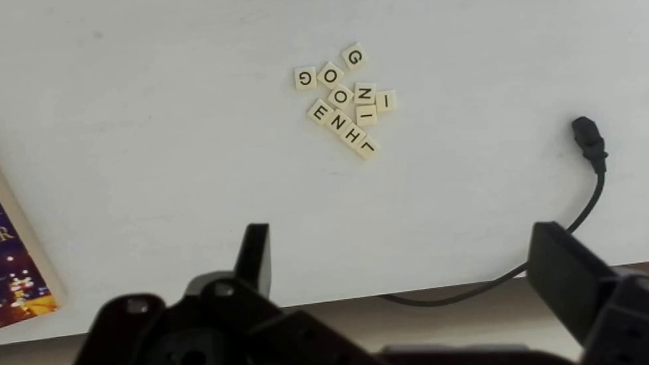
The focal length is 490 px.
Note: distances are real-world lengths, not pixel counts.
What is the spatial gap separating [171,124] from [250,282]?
0.345 m

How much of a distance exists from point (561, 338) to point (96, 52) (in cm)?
54.0

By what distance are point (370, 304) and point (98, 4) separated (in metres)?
0.405

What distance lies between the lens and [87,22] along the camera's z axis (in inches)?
15.86

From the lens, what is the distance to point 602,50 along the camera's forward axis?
456mm

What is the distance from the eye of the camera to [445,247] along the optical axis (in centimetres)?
50.9

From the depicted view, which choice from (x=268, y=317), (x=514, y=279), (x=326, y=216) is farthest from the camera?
(x=514, y=279)

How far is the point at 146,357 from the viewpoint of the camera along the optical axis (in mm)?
93

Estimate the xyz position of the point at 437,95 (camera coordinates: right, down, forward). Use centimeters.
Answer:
(10.5, -8.1, 45.5)

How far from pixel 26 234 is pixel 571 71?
530mm

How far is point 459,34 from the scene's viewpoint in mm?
439

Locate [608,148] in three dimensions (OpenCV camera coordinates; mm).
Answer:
(281, -34, 490)

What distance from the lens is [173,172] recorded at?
0.454 m

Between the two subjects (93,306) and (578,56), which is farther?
(93,306)

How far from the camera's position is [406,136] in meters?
0.465

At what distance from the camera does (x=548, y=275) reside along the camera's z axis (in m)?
0.151

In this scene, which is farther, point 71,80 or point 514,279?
point 514,279

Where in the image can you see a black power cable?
[591,144]
